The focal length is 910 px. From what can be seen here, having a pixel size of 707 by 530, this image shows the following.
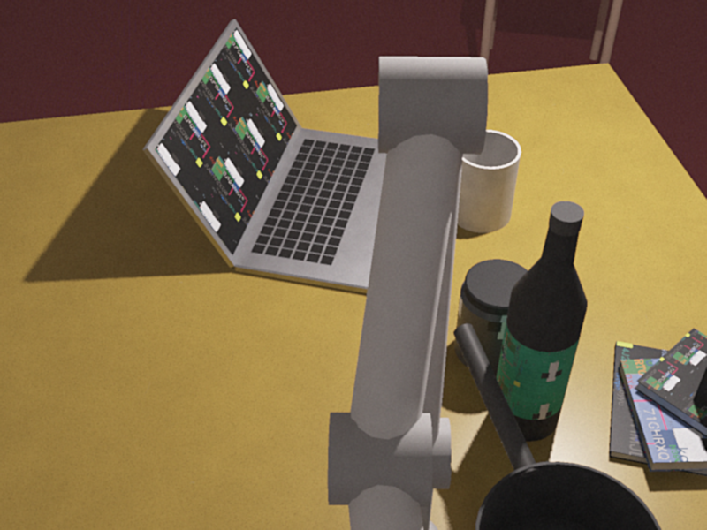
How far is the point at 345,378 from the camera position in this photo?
107.1 centimetres

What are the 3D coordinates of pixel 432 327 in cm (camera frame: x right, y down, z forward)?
(5.0, 3.9, 57.5)

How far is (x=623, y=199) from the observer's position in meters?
1.31

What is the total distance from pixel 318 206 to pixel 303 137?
16.8 centimetres

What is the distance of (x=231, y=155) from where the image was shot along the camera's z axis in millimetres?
1239

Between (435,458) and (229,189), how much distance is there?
23.19 inches

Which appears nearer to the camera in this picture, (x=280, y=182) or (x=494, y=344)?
(x=494, y=344)

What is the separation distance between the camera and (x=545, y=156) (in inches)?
54.49

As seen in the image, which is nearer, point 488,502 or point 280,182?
point 488,502

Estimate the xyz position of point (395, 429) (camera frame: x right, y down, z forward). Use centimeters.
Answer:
(2.6, 10.3, 56.7)

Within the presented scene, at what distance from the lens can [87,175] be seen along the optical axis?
1352 mm

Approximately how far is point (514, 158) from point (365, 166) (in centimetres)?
23.0

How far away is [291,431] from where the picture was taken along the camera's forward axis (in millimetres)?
1016

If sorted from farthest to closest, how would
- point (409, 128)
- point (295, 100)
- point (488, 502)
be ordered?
1. point (295, 100)
2. point (488, 502)
3. point (409, 128)

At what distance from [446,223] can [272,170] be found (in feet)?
2.57

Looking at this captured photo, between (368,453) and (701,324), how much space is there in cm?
71.1

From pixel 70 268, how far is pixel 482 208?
0.56 metres

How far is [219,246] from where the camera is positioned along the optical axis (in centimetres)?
117.6

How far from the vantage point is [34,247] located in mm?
1237

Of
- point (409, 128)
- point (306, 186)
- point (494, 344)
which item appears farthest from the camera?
point (306, 186)

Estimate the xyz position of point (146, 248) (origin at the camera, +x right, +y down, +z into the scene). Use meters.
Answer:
(-0.282, -0.022, 1.235)

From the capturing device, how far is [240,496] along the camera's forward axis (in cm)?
95.5

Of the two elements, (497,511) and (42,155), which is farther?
(42,155)
